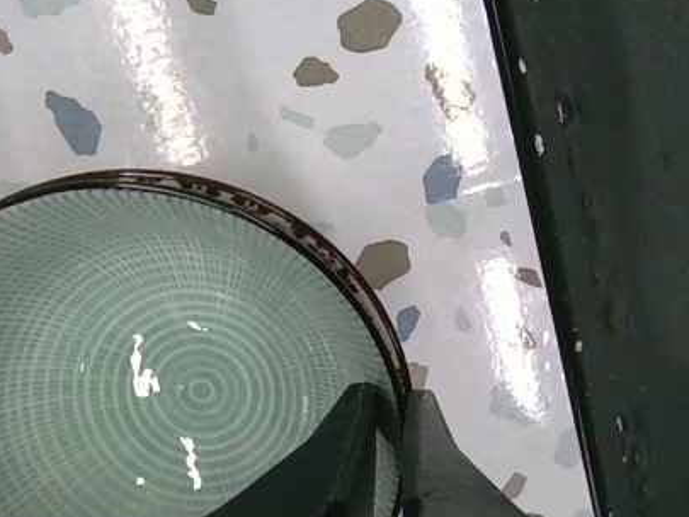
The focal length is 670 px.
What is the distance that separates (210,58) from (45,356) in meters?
0.093

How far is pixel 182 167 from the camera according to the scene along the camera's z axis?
0.669 ft

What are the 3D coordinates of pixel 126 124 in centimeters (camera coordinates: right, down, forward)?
(-6.2, -3.8, 20.2)

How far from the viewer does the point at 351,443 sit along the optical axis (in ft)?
0.351

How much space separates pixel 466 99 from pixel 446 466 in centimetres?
13.3

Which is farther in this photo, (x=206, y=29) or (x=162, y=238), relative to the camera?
(x=206, y=29)

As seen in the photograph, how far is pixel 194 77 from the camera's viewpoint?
20.0 cm

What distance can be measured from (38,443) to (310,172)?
10.2 cm

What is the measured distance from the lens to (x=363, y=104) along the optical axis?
20.1cm

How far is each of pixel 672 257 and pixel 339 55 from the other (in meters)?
0.122

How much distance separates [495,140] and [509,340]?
0.212 feet

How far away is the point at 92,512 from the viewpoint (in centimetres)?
17.4

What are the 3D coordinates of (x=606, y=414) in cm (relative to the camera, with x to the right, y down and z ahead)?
(8.9, 5.3, 21.5)

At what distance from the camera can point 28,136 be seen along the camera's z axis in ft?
0.664

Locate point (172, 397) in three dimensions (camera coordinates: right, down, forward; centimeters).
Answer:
(-4.6, 3.7, 18.4)

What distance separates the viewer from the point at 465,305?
0.211 metres

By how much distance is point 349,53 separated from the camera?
199 mm

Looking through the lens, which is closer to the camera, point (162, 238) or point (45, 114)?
point (162, 238)

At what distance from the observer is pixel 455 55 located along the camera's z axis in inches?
7.82

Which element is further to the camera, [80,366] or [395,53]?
[395,53]

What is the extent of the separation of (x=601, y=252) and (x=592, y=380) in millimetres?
44
